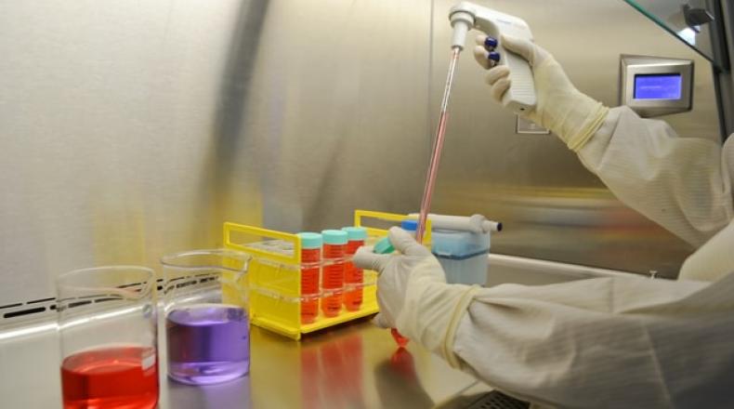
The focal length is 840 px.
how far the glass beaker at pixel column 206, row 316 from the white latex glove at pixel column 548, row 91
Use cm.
53.8 centimetres
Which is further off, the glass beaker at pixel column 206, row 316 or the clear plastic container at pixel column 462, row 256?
The clear plastic container
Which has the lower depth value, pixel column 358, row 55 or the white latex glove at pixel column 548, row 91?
The white latex glove at pixel column 548, row 91
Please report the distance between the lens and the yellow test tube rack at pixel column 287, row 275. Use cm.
99.7 centimetres
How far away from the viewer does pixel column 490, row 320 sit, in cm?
79.2 centimetres
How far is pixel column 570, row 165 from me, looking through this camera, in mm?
1336 millimetres
